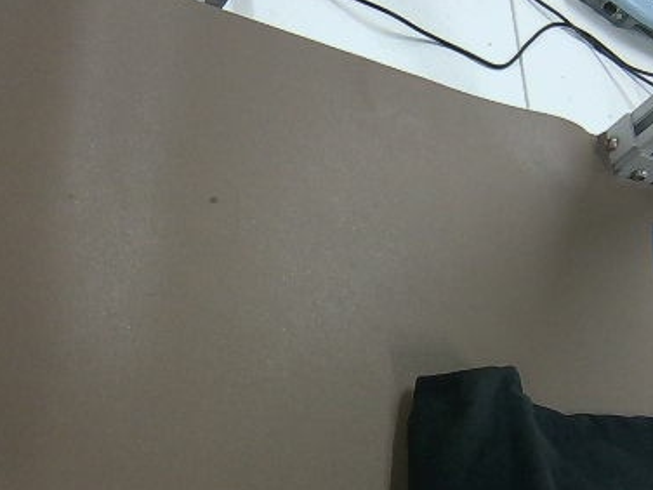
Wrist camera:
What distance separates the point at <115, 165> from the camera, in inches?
approx. 14.0 in

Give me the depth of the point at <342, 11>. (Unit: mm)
approx. 633 mm

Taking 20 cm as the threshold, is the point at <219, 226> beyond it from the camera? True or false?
true

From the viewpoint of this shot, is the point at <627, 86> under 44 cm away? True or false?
false

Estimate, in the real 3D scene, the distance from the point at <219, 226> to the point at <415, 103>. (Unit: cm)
approx. 15.1 cm

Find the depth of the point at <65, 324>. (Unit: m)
approx. 0.312 m

